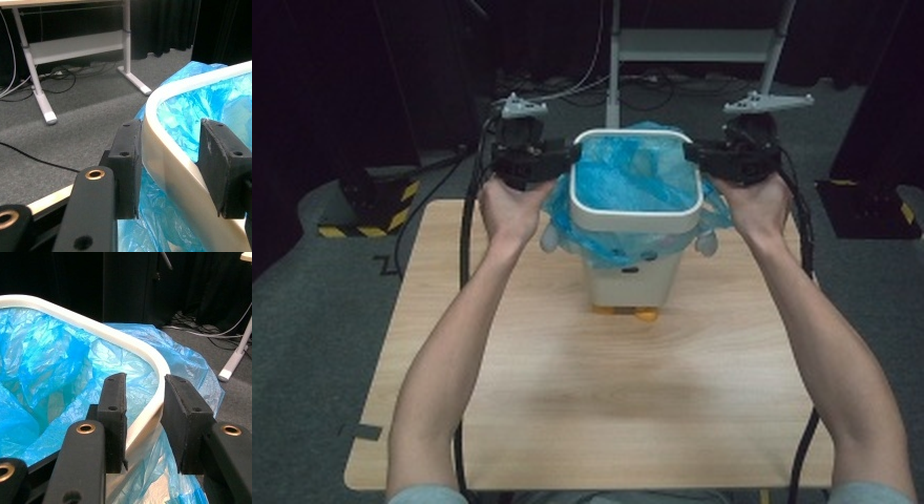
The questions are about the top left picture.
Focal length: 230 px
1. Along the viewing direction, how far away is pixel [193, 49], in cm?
Roughly 142.0 cm.
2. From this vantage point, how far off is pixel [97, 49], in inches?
Depth: 71.7 in.
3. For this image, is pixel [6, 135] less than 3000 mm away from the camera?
Yes
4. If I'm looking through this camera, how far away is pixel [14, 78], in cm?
Close to 179.7 cm.
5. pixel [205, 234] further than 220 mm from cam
No
